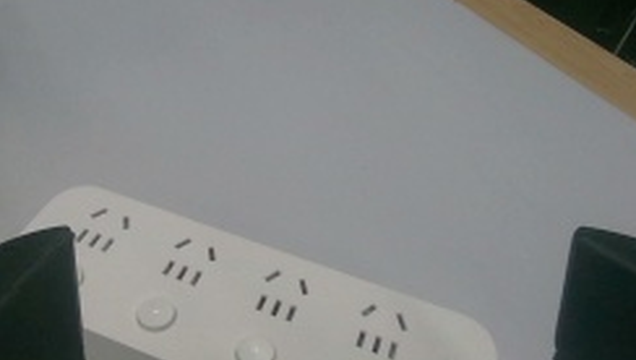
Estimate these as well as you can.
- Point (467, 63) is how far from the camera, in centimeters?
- 44.9 centimeters
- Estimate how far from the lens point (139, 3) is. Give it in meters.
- 0.451 meters
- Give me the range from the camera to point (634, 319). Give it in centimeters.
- 8.3 centimeters
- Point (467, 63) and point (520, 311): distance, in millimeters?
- 222 millimeters
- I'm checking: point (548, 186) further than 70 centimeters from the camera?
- No
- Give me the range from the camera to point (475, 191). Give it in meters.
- 0.348 meters
